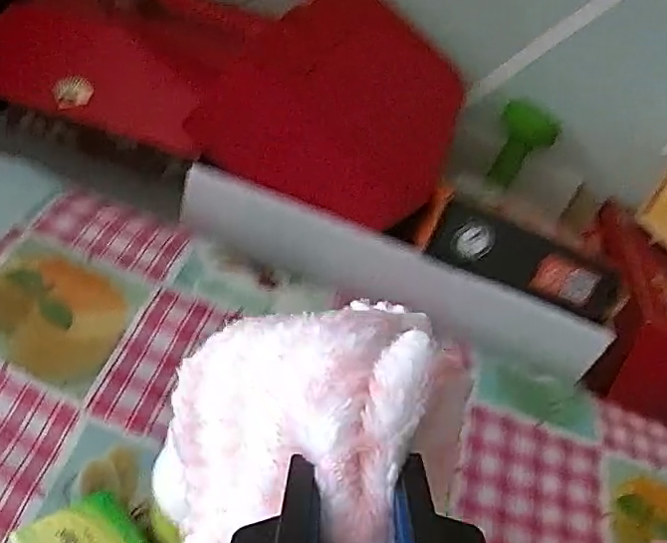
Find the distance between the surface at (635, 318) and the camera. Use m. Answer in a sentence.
In camera coordinates, the surface at (635, 318) has a depth of 0.572 meters.
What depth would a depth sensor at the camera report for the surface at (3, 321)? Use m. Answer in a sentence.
In this image, the depth of the surface at (3, 321) is roughly 0.379 meters.
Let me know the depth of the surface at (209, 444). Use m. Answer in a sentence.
From the viewpoint of this photo, the surface at (209, 444) is 0.137 meters away.
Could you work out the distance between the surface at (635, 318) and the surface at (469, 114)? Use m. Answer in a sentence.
Going straight from the surface at (635, 318) to the surface at (469, 114) covers 0.337 meters.
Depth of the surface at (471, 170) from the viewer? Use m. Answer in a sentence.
Along the camera's viewing axis, the surface at (471, 170) is 0.795 meters out.
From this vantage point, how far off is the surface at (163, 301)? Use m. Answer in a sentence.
Looking through the camera, the surface at (163, 301) is about 0.439 meters away.
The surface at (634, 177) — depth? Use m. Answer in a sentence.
The scene depth at the surface at (634, 177) is 0.743 meters.
